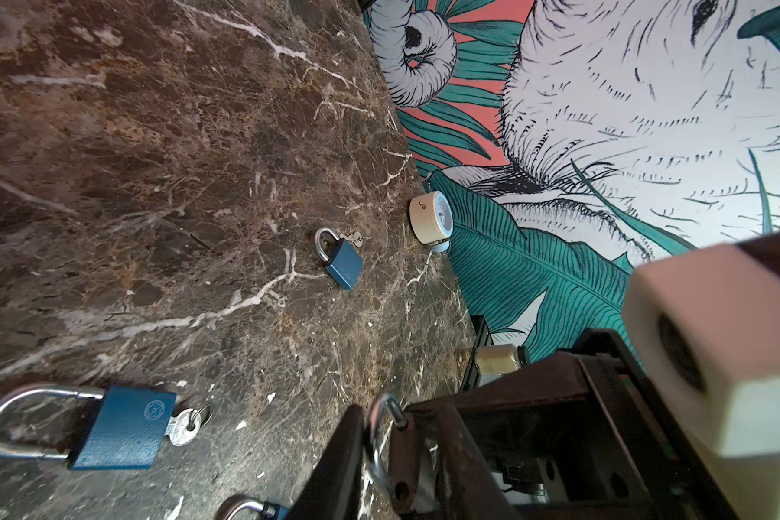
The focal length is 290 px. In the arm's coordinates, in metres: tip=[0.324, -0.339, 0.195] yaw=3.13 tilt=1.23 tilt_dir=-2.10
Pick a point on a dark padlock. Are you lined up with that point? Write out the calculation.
Dark padlock: at (120, 439)
Going straight down, the gripper lands at: (394, 419)
Gap right in the image ≈ -0.023 m
Gap up in the image ≈ -0.007 m
Image right, in the arm's axes = (cos(yaw), sin(yaw)) = (cos(3.13), sin(3.13)) = (-1.000, 0.012)
Image up, in the arm's axes = (-sin(yaw), cos(yaw)) = (-0.012, -1.000)
Move = gap right * image right + gap up * image up = -0.023 * (-1.000, 0.012) + (-0.007) * (-0.012, -1.000) = (0.023, 0.007) m
New position = tip + move = (0.324, -0.339) + (0.023, 0.007) = (0.347, -0.332) m
Length of the move = sqrt(0.023^2 + 0.007^2) = 0.024 m
Lined up (within 0.02 m)? 0.024 >= 0.02, so no
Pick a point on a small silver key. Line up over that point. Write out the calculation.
Small silver key: at (178, 432)
Going straight down, the gripper lands at: (394, 419)
Gap right in the image ≈ 0.008 m, after correcting for the viewing angle (in raw pixels, the point is left of the landing spot)
Gap up in the image ≈ -0.005 m
Image right, in the arm's axes = (cos(yaw), sin(yaw)) = (cos(3.13), sin(3.13)) = (-1.000, 0.012)
Image up, in the arm's axes = (-sin(yaw), cos(yaw)) = (-0.012, -1.000)
Move = gap right * image right + gap up * image up = 0.008 * (-1.000, 0.012) + (-0.005) * (-0.012, -1.000) = (-0.008, 0.005) m
New position = tip + move = (0.324, -0.339) + (-0.008, 0.005) = (0.316, -0.334) m
Length of the move = sqrt((-0.008)^2 + 0.005^2) = 0.009 m
Already lined up (within 0.02 m)? 0.009 < 0.02, so yes
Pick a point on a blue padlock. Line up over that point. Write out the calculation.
Blue padlock: at (342, 262)
Going straight down, the gripper lands at: (394, 419)
Gap right in the image ≈ 0.123 m, after correcting for the viewing angle (in raw pixels, the point is left of the landing spot)
Gap up in the image ≈ 0.148 m
Image right, in the arm's axes = (cos(yaw), sin(yaw)) = (cos(3.13), sin(3.13)) = (-1.000, 0.012)
Image up, in the arm's axes = (-sin(yaw), cos(yaw)) = (-0.012, -1.000)
Move = gap right * image right + gap up * image up = 0.123 * (-1.000, 0.012) + 0.148 * (-0.012, -1.000) = (-0.125, -0.147) m
New position = tip + move = (0.324, -0.339) + (-0.125, -0.147) = (0.199, -0.486) m
Length of the move = sqrt((-0.125)^2 + (-0.147)^2) = 0.193 m
Already lined up (within 0.02 m)? 0.193 >= 0.02, so no
